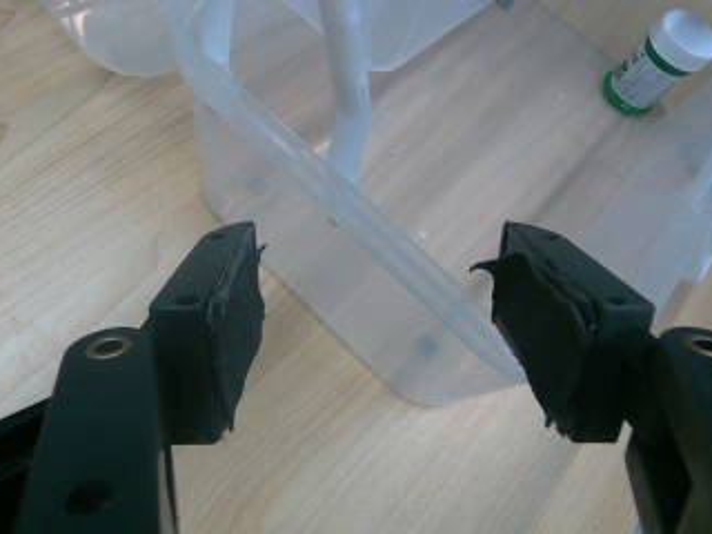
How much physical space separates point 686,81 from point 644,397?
1.319 feet

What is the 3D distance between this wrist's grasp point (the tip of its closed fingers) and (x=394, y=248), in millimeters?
32

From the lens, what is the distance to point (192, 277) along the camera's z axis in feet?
0.277

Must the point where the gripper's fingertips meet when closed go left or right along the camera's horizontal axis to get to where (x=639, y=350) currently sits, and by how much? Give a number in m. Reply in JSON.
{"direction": "right", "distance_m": 0.043}

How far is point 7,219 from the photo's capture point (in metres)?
0.216

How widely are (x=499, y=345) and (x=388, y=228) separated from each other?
4.6cm

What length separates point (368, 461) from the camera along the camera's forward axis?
212 mm

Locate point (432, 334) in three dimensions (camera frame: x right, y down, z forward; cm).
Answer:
(2.7, 2.4, 17.0)

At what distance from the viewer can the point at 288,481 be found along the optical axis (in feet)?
0.660

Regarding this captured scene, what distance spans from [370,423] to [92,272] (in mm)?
144

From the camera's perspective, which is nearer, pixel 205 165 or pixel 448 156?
pixel 205 165

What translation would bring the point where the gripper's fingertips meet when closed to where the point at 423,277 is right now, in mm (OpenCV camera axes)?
(17, 7, 30)

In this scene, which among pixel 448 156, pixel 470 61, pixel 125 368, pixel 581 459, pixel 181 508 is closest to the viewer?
pixel 125 368

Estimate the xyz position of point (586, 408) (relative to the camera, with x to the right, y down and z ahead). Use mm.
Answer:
(39, 24, 82)

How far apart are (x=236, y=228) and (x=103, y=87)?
0.671 feet

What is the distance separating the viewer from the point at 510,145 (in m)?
0.305

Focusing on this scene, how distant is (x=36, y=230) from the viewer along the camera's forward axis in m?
0.217

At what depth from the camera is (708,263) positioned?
23.3 centimetres

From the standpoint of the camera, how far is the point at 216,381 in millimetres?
78

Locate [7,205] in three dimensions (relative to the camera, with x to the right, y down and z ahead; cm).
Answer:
(-16.2, -2.8, 21.9)

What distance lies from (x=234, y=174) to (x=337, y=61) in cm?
8.6

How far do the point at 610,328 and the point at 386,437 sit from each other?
6.25 inches

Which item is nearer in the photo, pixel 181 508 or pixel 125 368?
pixel 125 368

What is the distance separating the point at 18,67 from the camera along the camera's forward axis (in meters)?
0.248

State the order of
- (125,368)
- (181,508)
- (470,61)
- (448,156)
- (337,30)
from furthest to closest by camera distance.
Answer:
(470,61) → (448,156) → (181,508) → (337,30) → (125,368)

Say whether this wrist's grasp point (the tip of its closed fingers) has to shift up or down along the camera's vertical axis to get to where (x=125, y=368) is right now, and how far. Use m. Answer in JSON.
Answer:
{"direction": "down", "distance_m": 0.019}
